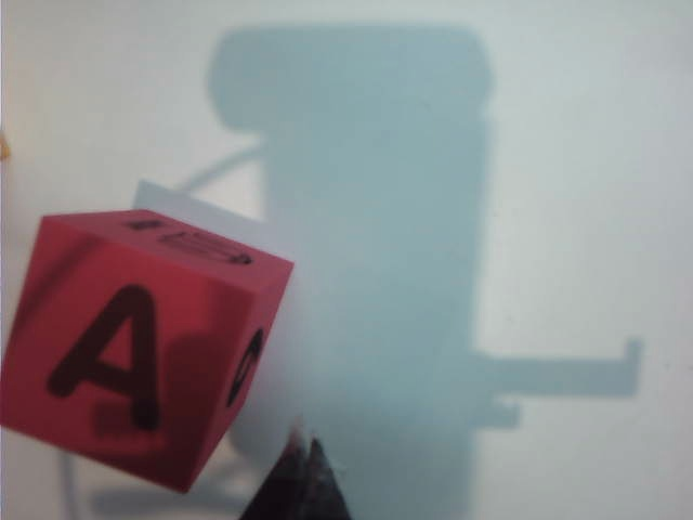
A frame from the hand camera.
Operator: Straight-line distance, gripper fingertips to the red block, in millimetres? Reply in plain English.
Robot: Looks like 48 mm.
